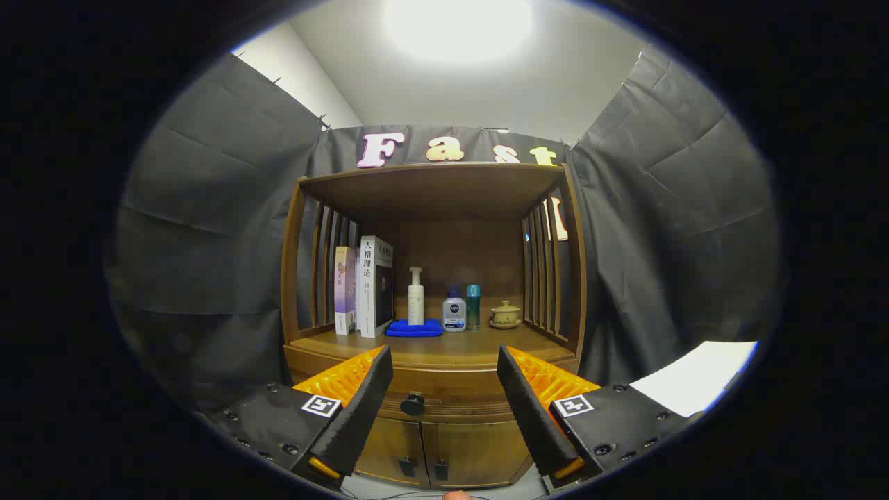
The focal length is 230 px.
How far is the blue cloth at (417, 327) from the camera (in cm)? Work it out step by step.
Physical span ≈ 12.5 cm
Opposite edges: (388, 327), (441, 327)
Span in pixels = 441 − 388 = 53 px
Depth = focal length × physical span / span in pixels = 230 × 12.5 / 53 = 54.2 cm
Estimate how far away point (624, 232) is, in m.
0.90
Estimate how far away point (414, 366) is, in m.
0.32
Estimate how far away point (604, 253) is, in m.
0.99
